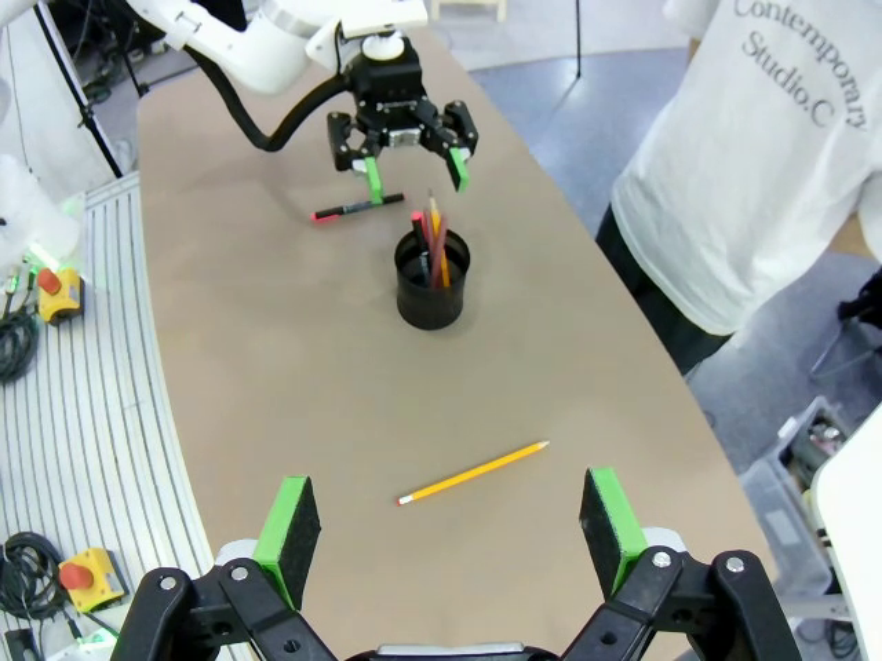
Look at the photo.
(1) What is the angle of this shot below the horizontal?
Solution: 64°.
